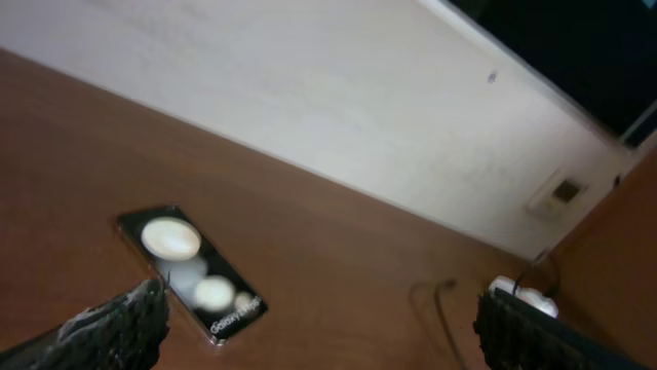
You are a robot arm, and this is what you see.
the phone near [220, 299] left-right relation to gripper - Left
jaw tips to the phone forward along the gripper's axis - 15.8 centimetres
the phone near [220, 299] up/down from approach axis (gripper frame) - 15.7 centimetres down
